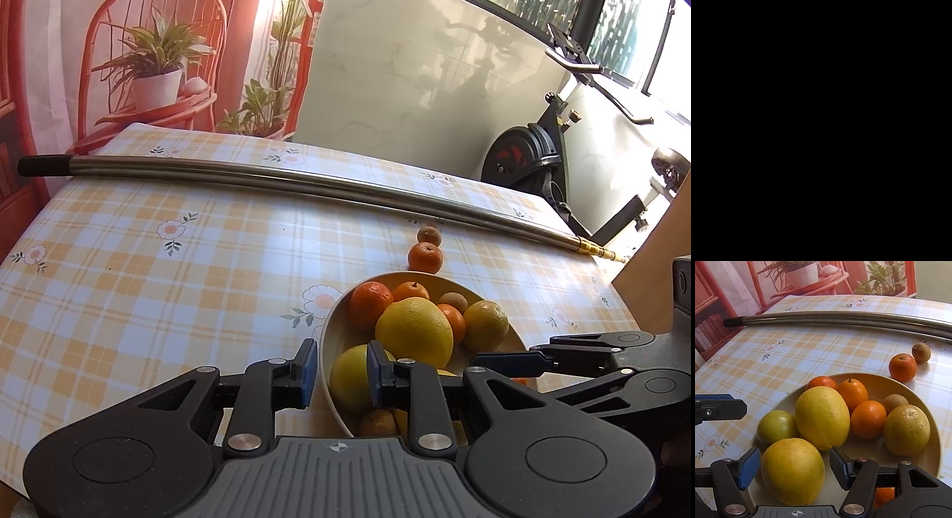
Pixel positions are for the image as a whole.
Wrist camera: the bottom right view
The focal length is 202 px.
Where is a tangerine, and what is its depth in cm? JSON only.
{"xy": [902, 367], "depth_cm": 21.7}
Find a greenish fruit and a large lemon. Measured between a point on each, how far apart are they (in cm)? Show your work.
Greenish fruit: pixel (776, 425), depth: about 20.4 cm
Large lemon: pixel (822, 418), depth: about 17.8 cm
Gap in the image plane: about 4.4 cm
Depth gap = 20.4 - 17.8 = 2.6 cm
Straight-line distance = sqrt(gap in the image plane^2 + depth gap^2) = sqrt(4.4^2 + 2.6^2) = 5.1 cm
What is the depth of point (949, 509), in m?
0.04
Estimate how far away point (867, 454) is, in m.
0.19
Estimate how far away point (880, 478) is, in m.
0.08
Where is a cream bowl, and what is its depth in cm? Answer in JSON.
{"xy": [936, 457], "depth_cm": 13.9}
